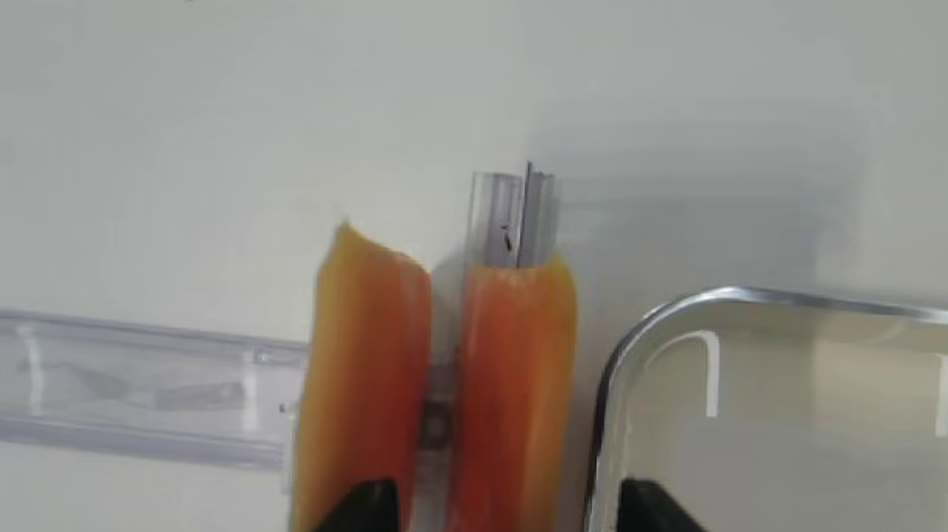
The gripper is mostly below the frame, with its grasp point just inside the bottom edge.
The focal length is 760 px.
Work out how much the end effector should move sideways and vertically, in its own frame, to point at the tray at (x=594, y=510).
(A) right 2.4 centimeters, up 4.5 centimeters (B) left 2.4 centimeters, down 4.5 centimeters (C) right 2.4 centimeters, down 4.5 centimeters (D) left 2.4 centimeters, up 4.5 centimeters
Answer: (C) right 2.4 centimeters, down 4.5 centimeters
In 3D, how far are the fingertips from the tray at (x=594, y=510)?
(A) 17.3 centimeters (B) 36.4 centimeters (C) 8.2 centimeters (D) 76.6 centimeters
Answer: (C) 8.2 centimeters
